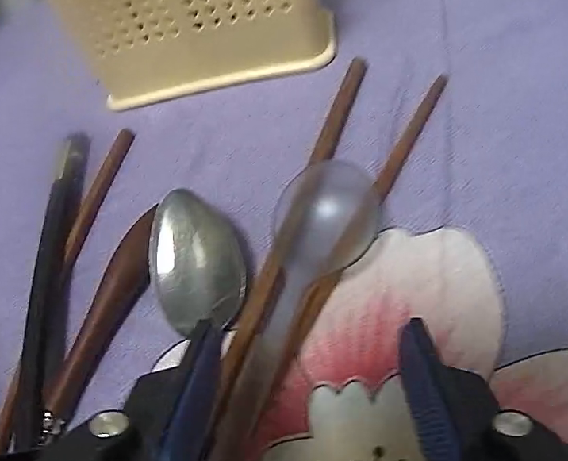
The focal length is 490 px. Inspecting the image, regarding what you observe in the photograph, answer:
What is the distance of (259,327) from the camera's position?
0.152 m

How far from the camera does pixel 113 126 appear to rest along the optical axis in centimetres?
25.4

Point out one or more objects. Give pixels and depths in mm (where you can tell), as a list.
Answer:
- clear plastic spoon (328,212)
- brown wooden spoon (119,282): 173 mm
- metal spoon (197,263): 160 mm

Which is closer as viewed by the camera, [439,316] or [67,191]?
[439,316]

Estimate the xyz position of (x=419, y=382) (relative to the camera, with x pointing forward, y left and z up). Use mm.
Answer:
(99, -29, -33)

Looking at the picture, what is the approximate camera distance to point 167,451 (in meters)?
0.076

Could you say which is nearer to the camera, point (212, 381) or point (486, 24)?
point (212, 381)

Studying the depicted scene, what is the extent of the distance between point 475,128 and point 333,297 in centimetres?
9.3

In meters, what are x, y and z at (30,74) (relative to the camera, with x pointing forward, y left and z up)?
(0.335, 0.203, 0.120)

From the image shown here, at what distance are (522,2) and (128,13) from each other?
0.707ft

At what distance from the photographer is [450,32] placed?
0.751ft

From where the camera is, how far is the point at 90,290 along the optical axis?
0.618 ft

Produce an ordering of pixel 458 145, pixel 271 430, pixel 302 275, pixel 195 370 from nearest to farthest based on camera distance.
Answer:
1. pixel 195 370
2. pixel 271 430
3. pixel 302 275
4. pixel 458 145

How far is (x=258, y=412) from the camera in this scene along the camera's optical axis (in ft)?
0.466

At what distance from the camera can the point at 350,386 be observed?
140 mm

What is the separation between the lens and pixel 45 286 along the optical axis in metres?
0.187

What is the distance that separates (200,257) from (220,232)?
0.012 m

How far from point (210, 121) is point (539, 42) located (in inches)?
6.77
